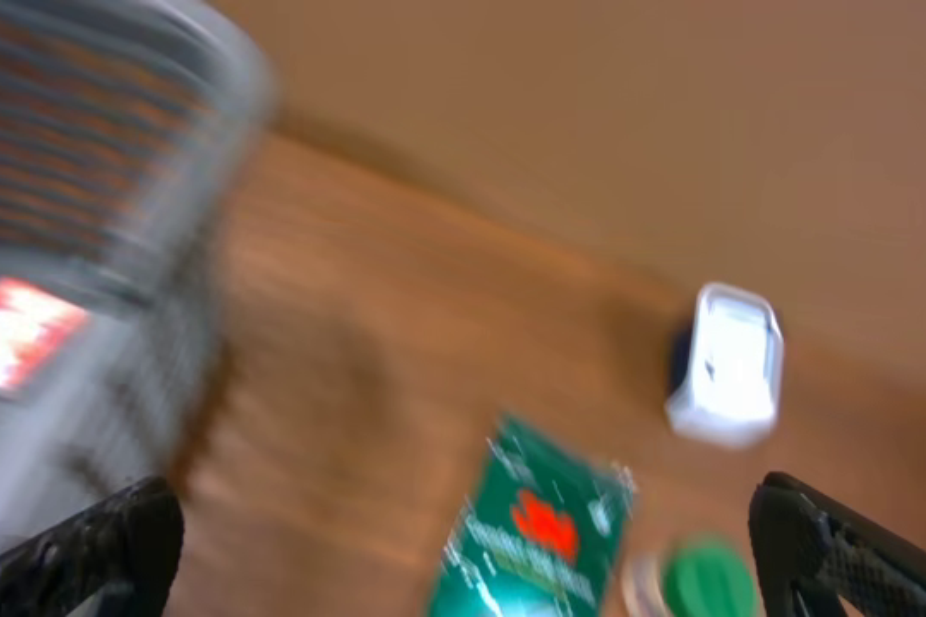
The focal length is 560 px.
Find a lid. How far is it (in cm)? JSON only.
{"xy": [705, 576], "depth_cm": 40.3}
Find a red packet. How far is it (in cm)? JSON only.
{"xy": [9, 331], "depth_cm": 39.4}
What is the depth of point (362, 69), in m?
0.540
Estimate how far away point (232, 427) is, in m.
0.455
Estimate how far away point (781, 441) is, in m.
0.591
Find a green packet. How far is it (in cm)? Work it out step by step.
Location: (534, 539)
Edge pixels: (462, 514), (613, 564)
Span in pixels = √((613 - 462)² + (564 - 514)²) = 159 px
Real span ≈ 13.7 cm
Distance = focal length · real span / span in pixels = 560 · 13.7 / 159 = 48.3 cm
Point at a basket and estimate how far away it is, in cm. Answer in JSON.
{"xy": [96, 96], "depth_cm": 30.5}
